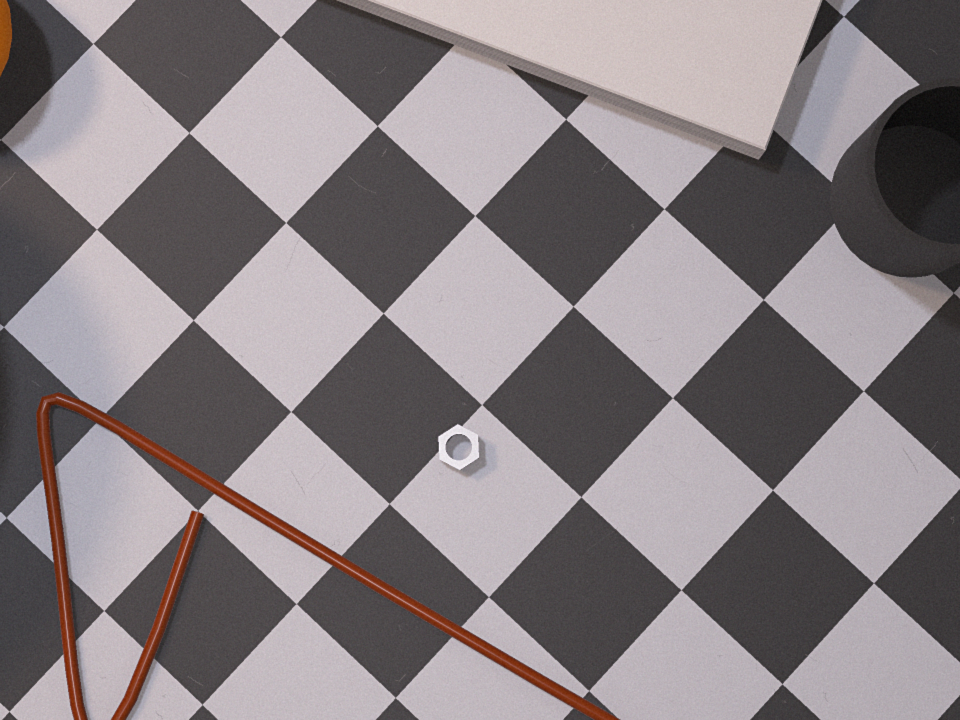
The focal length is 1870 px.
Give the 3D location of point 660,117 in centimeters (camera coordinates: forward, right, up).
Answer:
(76.8, 7.4, 10.0)

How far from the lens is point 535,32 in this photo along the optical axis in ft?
2.490

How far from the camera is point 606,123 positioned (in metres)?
0.778

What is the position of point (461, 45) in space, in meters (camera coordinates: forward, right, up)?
(0.776, -0.008, 0.131)

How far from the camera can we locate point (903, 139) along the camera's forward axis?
772 mm

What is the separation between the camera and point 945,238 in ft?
2.522

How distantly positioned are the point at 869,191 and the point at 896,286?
81 mm

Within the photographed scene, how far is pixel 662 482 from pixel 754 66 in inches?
6.82

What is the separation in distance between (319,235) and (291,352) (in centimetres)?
5.0

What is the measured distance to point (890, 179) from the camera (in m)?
0.771

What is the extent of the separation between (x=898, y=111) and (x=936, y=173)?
0.054 metres

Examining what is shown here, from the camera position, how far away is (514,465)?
76.6 cm

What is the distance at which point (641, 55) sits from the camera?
758 millimetres

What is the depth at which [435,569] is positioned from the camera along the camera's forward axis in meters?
0.762
